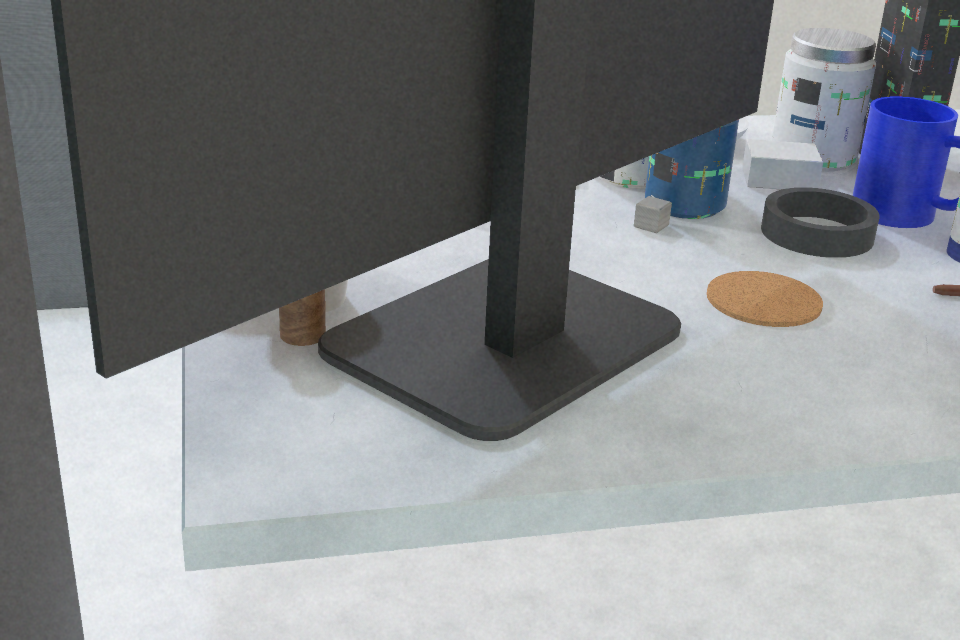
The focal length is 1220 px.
- does the coaster @ [764, 298] exceed 170 centimetres in distance from the camera
- No
- The monitor @ [380, 167] and the point at [493, 567]: how much farther off is the second one?
- 102.9 centimetres
- What depth would a depth sensor at the camera report for the jar @ [826, 93]?
- 113.1 centimetres
- Checking: how far is the point at [766, 415] from my camera right now?
- 77.4 centimetres
- What's the 3D distance the monitor @ [380, 167] to the cube @ [652, 214]?
- 38.8 centimetres
